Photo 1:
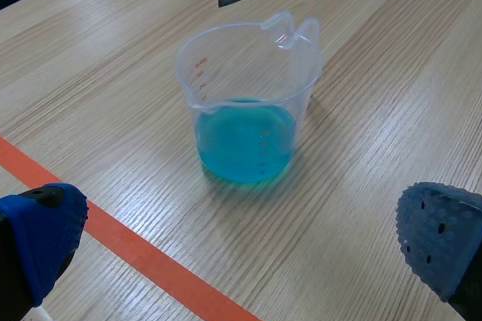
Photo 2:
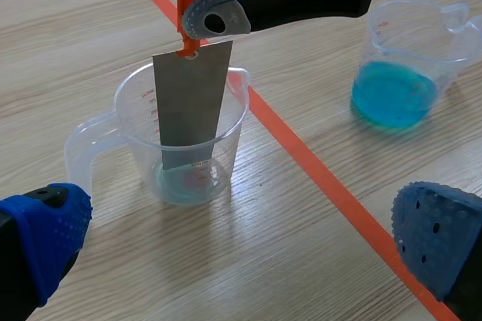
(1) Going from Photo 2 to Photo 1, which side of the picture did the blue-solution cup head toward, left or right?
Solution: left
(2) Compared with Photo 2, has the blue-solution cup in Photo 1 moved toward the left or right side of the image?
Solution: left
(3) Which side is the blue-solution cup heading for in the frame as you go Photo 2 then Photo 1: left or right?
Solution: left
